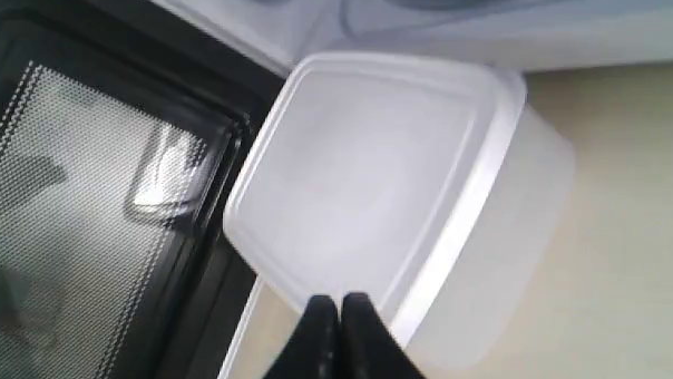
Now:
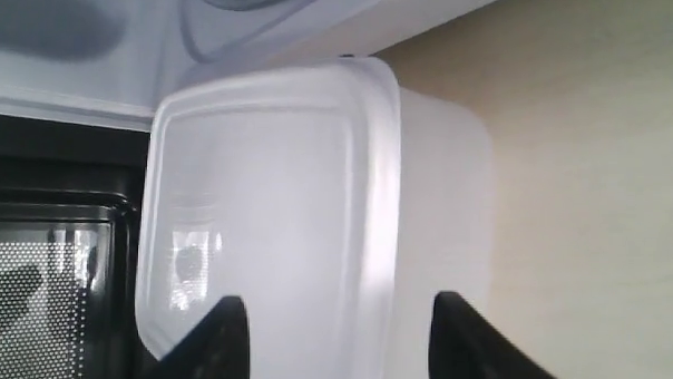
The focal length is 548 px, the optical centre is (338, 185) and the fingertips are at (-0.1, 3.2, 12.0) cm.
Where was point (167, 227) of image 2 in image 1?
[278, 151]
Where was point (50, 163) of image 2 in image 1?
[202, 68]
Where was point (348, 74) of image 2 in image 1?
[489, 77]
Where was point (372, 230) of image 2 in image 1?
[465, 195]
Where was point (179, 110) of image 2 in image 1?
[322, 66]
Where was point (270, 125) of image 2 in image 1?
[404, 97]
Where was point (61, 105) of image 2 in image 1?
[226, 30]
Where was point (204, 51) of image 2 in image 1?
[355, 30]
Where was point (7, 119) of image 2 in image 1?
[183, 23]
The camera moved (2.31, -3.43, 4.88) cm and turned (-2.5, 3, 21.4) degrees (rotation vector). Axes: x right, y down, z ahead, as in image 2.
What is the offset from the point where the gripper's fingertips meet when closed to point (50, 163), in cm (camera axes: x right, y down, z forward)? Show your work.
Same point in image 1: (202, 68)
Lens distortion: small
Corrected for the turn = (202, 68) rotated by (2.5, -3, -21.4) degrees = (132, 106)
Parallax in x = 132 - 50 = 82 px
Pixels from centre = 132 - 338 = -206 px
Depth = (focal length * move right - pixels from centre * move ahead) / parallax = (548 * 2.31 - (-206) * 4.88) / 82 = (1265.88 - (-1005.28)) / 82 = 2271.16 / 82 = 27.7 cm
Right of the camera = (x - centre x) * depth / focal length = (50 - 338) * 27.7 / 548 = -14.6 cm
Down from the camera = (y - centre y) * depth / focal length = (163 - 185) * 27.7 / 548 = -1.1 cm
From the fingertips = (right, down, depth) - fingertips = (-14.6, -1.1, 27.7) - (-0.1, 3.2, 12.0) = (-14.5, -4.3, 15.7) cm
Between the fingers? no
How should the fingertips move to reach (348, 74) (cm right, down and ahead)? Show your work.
Same point in image 1: (489, 77)
Lens distortion: small
Corrected for the turn = (489, 77) rotated by (2.5, -3, -21.4) degrees = (407, 11)
Parallax in y = 11 - 74 = -63 px
Pixels from centre = 11 - 185 = -174 px
Depth = (focal length * move down - pixels from centre * move ahead) / parallax = (548 * (-3.43) - (-174) * 4.88) / (-63) = (-1879.64 - (-849.12)) / (-63) = -1030.52 / (-63) = 16.4 cm
Right of the camera = (x - centre x) * depth / focal length = (348 - 338) * 16.4 / 548 = 0.3 cm
Down from the camera = (y - centre y) * depth / focal length = (74 - 185) * 16.4 / 548 = -3.3 cm
From the fingertips = (right, down, depth) - fingertips = (0.3, -3.3, 16.4) - (-0.1, 3.2, 12.0) = (0.4, -6.5, 4.4) cm
Between the fingers? no
